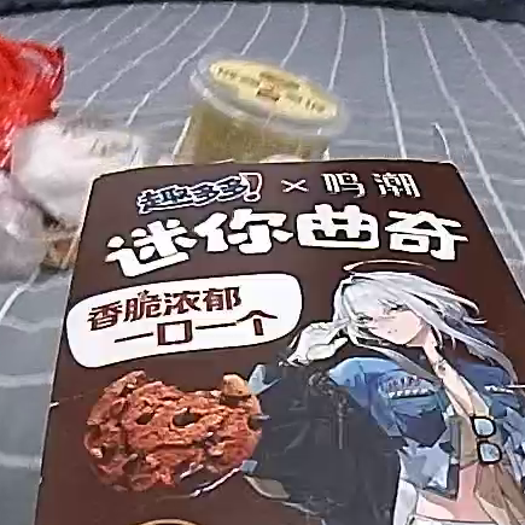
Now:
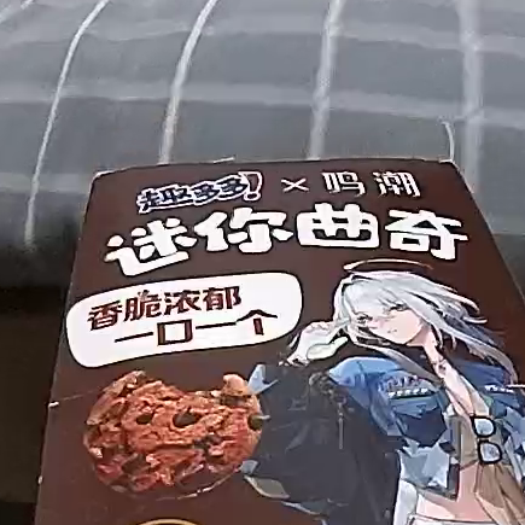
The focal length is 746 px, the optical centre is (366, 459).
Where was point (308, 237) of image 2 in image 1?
moved
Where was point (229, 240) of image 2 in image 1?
moved
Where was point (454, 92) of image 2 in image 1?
hidden
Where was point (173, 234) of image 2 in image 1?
moved
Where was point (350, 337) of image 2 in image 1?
moved
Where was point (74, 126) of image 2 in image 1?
out of view
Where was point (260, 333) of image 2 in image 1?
moved
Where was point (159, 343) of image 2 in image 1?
moved
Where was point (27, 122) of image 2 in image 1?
out of view
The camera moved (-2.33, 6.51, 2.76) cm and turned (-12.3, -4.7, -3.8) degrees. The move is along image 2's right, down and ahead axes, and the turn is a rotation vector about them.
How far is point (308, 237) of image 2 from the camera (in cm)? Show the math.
Same point in image 1: it moved, so can't triangulate
Depth ≈ 14.8 cm
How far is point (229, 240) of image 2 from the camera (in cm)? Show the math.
Same point in image 1: it moved, so can't triangulate
Depth ≈ 14.5 cm
